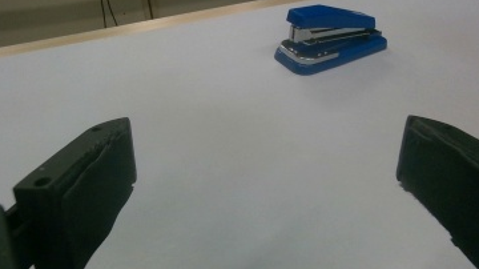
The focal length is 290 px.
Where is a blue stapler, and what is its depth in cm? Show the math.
Location: (335, 36)
Opposite edges: (276, 50), (372, 18)
Apparent size = √((372 - 276)² + (50 - 18)²) = 101 px
Physical size ≈ 11.4 cm
Depth = focal length × physical size / apparent size = 290 × 11.4 / 101 = 32.7 cm
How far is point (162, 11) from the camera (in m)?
1.474
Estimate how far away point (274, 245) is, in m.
0.158
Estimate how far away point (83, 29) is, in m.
1.295
